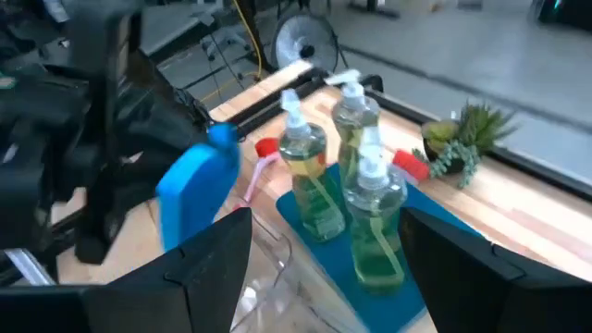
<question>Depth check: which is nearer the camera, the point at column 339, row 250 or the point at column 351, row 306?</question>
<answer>Going with the point at column 351, row 306.</answer>
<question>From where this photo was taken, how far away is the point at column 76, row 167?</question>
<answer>7.1 inches from the camera.</answer>
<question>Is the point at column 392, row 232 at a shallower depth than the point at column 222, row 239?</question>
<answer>no</answer>
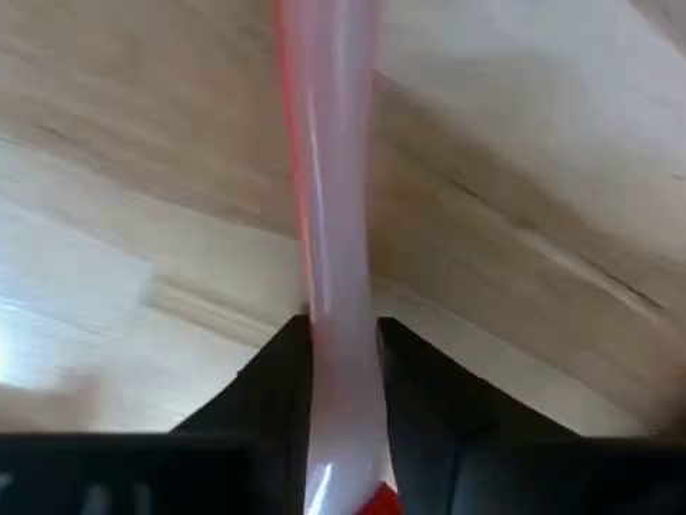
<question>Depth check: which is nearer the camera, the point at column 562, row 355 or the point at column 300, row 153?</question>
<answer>Going with the point at column 300, row 153.</answer>
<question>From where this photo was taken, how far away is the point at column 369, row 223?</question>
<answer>3.9 inches from the camera.</answer>
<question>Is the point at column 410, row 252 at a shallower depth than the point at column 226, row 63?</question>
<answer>no</answer>
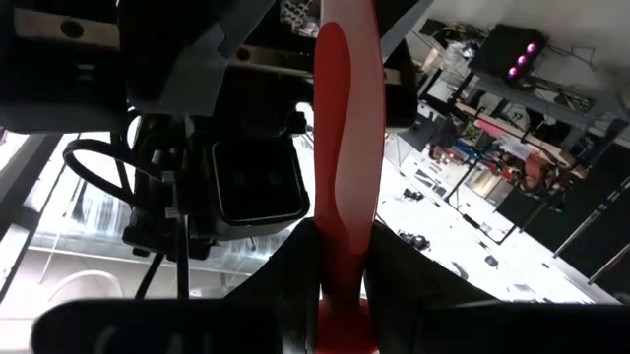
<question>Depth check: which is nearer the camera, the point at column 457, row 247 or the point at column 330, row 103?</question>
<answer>Going with the point at column 330, row 103.</answer>
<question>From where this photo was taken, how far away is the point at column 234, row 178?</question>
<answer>6.3 inches from the camera.</answer>
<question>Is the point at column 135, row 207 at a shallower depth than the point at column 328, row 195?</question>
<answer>no</answer>
